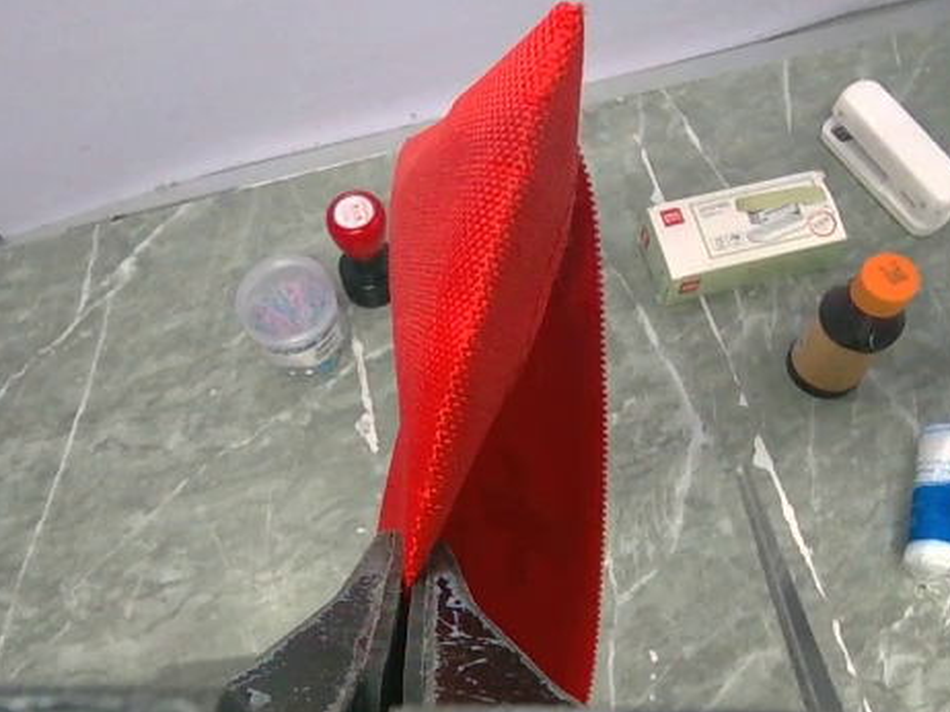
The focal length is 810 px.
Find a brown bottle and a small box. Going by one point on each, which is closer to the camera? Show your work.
Brown bottle: pixel (856, 326), depth ≈ 42.1 cm
Small box: pixel (724, 239), depth ≈ 48.9 cm
Compare the depths: 42.1 < 48.9
Closer to the camera: brown bottle
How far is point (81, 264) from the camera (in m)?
0.562
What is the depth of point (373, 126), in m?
0.586
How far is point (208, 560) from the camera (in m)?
0.479
